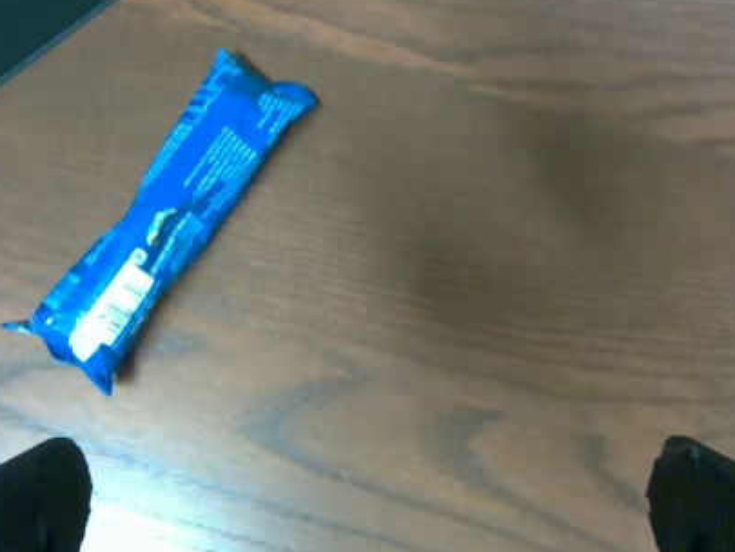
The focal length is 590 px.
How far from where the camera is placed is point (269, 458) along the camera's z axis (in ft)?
0.964

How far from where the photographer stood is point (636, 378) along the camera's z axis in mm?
321

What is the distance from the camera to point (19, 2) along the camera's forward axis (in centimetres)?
29.5

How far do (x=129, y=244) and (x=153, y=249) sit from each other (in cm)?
1.1

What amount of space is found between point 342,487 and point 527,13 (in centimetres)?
30.0

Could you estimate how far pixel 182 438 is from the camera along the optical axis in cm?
29.2

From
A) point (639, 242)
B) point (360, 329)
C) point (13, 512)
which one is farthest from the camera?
point (639, 242)

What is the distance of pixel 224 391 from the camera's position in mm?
298

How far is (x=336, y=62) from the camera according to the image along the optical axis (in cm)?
34.4

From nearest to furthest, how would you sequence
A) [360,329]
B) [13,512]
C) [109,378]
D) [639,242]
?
[13,512] < [109,378] < [360,329] < [639,242]

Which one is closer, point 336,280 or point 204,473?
point 204,473

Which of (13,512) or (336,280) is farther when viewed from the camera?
(336,280)

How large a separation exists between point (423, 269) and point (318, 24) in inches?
6.30

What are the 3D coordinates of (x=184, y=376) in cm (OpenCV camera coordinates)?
(-9.3, 5.1, 29.8)

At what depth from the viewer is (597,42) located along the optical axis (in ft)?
1.197

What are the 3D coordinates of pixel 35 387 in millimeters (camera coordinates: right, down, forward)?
(-165, 56, 290)

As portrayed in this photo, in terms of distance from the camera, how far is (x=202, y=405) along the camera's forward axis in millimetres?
296

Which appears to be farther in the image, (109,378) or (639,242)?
(639,242)

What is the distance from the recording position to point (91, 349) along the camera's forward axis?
0.268 meters

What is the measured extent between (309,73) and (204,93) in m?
0.078

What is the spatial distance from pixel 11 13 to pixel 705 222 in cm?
39.7

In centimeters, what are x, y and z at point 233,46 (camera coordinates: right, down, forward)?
(-7.8, -13.4, 33.9)

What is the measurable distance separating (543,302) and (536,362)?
33 millimetres
